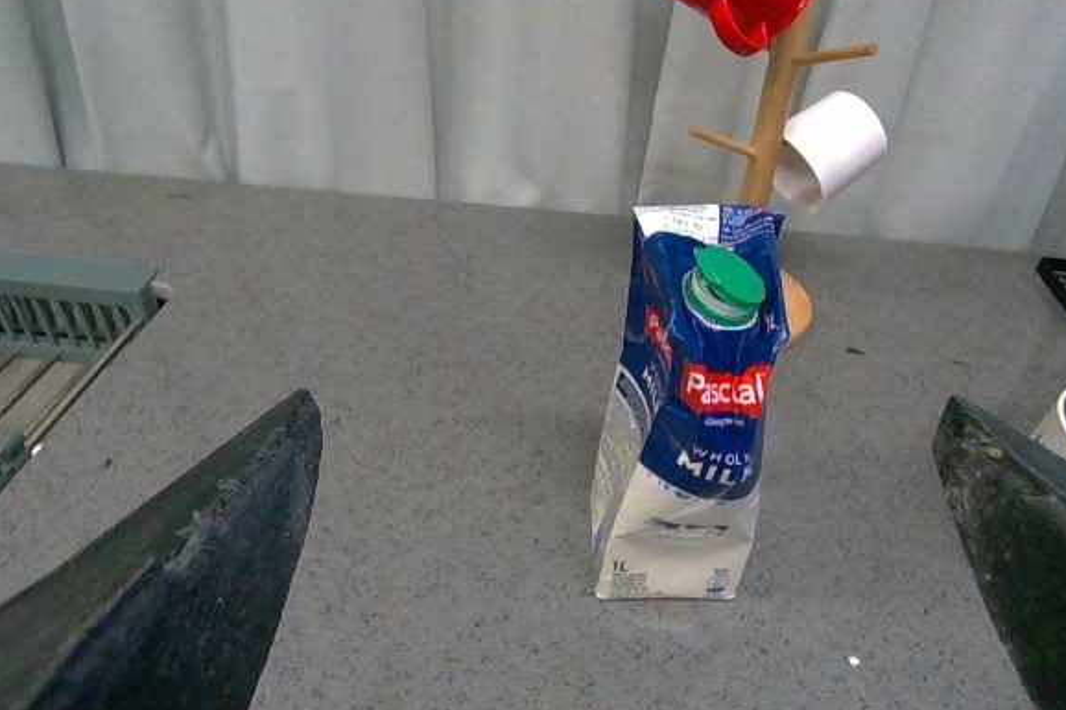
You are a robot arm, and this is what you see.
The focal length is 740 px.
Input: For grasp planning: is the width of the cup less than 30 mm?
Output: No
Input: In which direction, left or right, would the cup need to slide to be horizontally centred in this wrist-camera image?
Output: Left
